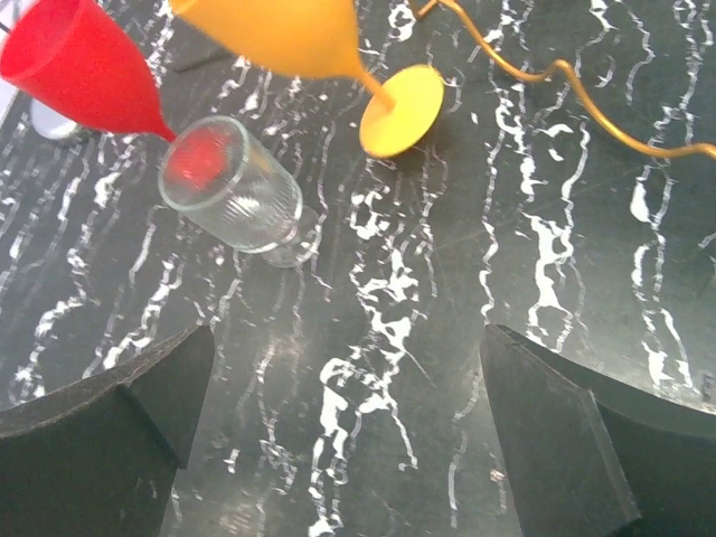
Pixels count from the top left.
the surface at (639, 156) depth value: 315 mm.
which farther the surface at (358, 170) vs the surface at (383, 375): The surface at (358, 170).
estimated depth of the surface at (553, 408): 98 mm.
